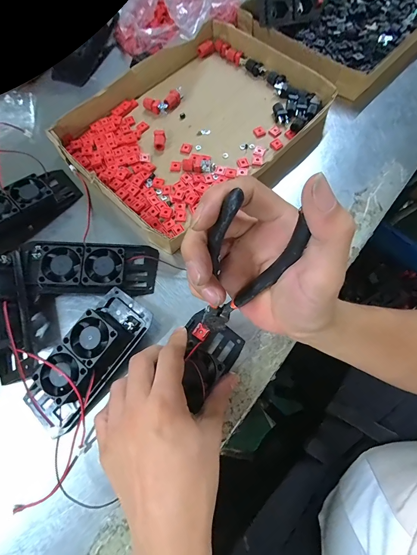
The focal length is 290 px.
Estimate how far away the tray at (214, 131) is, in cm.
38.3
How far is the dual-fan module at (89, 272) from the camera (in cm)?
30.6
